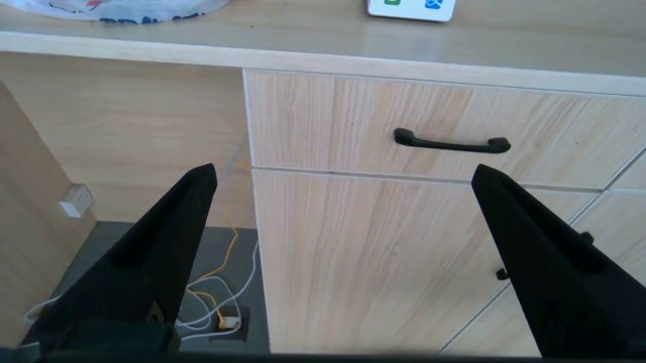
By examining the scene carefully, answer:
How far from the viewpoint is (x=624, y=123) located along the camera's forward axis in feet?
1.118

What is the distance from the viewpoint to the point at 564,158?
0.377m

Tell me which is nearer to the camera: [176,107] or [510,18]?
[510,18]

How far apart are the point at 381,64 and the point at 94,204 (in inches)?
52.72

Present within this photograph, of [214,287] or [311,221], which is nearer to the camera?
[311,221]

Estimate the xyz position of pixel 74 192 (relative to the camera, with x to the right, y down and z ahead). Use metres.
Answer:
(-0.856, 0.005, 1.145)

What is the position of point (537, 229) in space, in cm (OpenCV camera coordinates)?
(5.9, 1.1, 9.4)

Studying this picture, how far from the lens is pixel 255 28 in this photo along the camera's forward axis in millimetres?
329

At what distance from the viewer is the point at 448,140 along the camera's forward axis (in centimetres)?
36.0

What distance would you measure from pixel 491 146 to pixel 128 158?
109.9 centimetres

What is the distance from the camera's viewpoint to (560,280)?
8.3 centimetres

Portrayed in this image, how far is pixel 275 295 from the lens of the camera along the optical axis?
0.649 meters

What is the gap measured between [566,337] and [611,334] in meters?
0.014

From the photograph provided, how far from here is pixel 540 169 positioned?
0.390 m

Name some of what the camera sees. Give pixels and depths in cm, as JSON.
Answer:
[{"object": "drawer handle", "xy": [451, 143], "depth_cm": 36.2}]

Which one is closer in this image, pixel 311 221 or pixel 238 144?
pixel 311 221

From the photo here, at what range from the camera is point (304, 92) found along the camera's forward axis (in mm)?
320

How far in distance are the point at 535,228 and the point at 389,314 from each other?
2.154 ft
